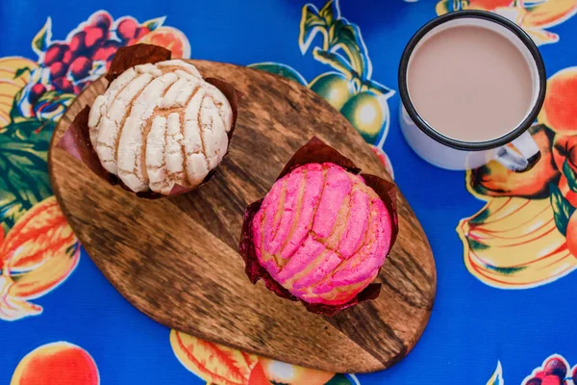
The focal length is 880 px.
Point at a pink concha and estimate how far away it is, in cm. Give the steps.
Pixel: (322, 233)
Edge pixels: (294, 169), (350, 299)
Apparent size = sqrt((350 - 294)**2 + (299 - 169)**2) = 142 px
True size ~ 7.9 cm
Depth = focal length * true size / apparent size = 880 * 7.9 / 142 = 49.0 cm
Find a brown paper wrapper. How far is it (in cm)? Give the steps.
Pixel: (82, 129)
Edge pixels: (72, 156), (218, 79)
Apparent size = sqrt((218 - 72)**2 + (156 - 79)**2) = 165 px
True size ~ 9.8 cm
Depth = focal length * true size / apparent size = 880 * 9.8 / 165 = 52.3 cm
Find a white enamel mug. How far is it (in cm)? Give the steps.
Pixel: (474, 149)
Edge pixels: (472, 166), (478, 11)
Apparent size = sqrt((478 - 472)**2 + (166 - 11)**2) = 155 px
True size ~ 9.1 cm
Depth = focal length * true size / apparent size = 880 * 9.1 / 155 = 51.7 cm
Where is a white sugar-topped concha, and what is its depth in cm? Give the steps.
Pixel: (160, 127)
Edge pixels: (90, 135), (231, 117)
Apparent size = sqrt((231 - 90)**2 + (135 - 117)**2) = 142 px
True size ~ 8.1 cm
Depth = focal length * true size / apparent size = 880 * 8.1 / 142 = 50.2 cm
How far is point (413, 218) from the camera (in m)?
0.54
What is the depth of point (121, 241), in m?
0.55
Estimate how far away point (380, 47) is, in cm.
58.0
